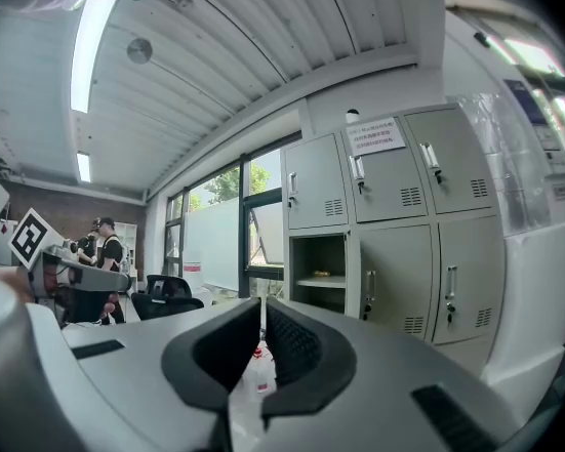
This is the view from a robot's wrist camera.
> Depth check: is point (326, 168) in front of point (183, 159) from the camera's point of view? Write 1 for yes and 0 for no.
1
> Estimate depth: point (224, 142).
6 feet
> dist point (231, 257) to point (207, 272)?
2 feet
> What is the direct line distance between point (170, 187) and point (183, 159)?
3 feet
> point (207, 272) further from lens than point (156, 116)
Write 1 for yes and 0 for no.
1
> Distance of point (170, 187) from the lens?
9 feet
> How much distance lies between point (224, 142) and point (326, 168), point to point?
6 feet
